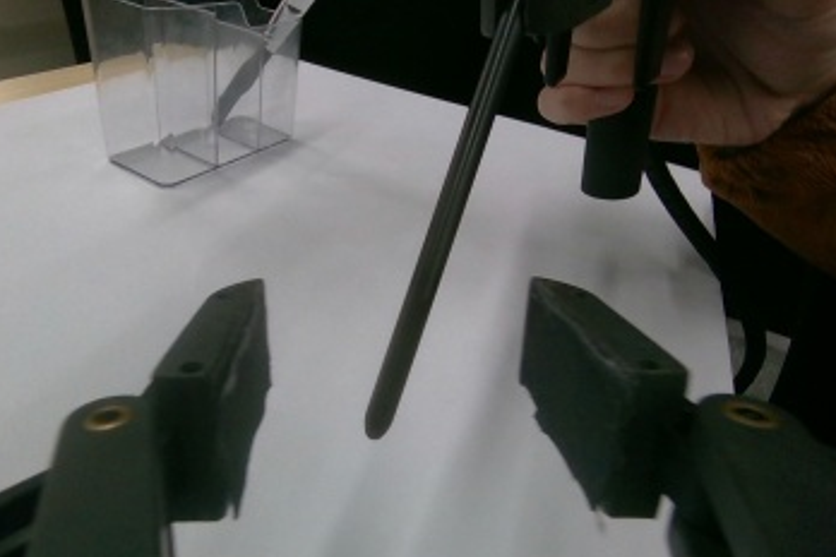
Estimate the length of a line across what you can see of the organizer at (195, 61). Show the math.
Real span ~ 13.0 cm
Edges: (97, 91), (294, 91)
Span in the image = 294 - 97 = 197 px
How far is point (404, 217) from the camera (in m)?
0.33
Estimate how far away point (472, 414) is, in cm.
21.2
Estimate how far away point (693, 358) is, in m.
0.26
